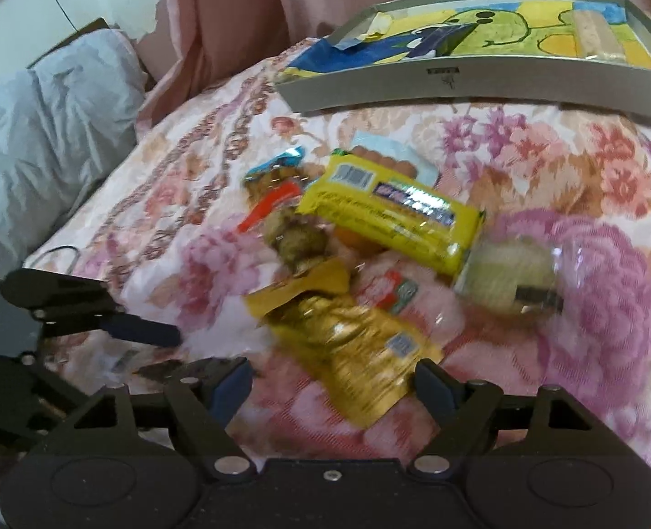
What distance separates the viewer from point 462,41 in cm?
27.0

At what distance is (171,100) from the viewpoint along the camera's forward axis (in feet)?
2.040

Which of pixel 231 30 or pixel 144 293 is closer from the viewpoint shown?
pixel 144 293

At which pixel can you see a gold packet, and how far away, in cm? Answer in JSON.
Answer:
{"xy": [351, 349], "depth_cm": 14.4}

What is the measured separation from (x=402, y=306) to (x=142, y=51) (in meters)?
1.568

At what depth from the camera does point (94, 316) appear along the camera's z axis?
19.0cm

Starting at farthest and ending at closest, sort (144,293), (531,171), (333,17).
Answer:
(333,17) > (144,293) > (531,171)

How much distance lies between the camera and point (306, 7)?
54.3cm

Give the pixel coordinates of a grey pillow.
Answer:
[54, 122]

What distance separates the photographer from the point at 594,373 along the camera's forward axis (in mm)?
117

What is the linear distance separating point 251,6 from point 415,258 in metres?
0.691

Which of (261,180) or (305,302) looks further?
(261,180)

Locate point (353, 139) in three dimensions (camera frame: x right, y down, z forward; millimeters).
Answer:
(23, -109, 281)

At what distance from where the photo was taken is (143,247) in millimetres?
332

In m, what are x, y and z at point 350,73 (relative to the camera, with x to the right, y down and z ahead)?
(0.019, -0.152, 0.239)

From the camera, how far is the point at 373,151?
25.9cm

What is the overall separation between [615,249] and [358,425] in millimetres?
181

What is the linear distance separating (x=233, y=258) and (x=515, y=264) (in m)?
0.209

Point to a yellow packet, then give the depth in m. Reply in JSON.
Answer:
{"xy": [387, 217], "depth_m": 0.196}

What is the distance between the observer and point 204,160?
0.416 meters
